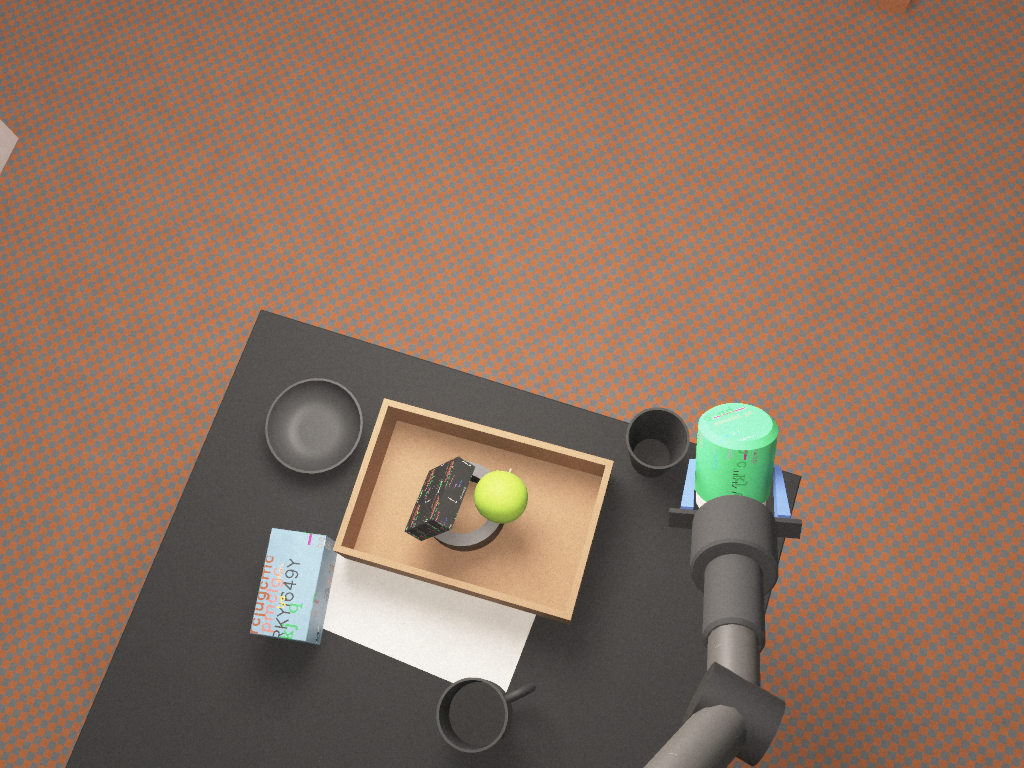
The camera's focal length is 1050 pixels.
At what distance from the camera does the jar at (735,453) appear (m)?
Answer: 0.97 m.
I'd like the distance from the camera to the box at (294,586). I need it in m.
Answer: 1.26 m.
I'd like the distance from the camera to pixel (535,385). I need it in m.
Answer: 2.04 m.
